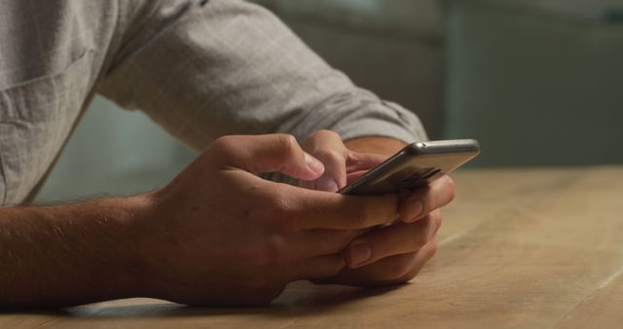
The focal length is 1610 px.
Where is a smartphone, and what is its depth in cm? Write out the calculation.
Location: (414, 166)
Edge pixels: (338, 192), (478, 144)
Span in pixels = √((478 − 338)² + (192 − 144)²) = 148 px
Real span ≈ 9.8 cm
Distance from the camera = focal length × real span / span in pixels = 1610 × 9.8 / 148 = 106.6 cm
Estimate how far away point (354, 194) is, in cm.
109.1
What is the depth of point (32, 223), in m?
1.125
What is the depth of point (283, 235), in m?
1.087
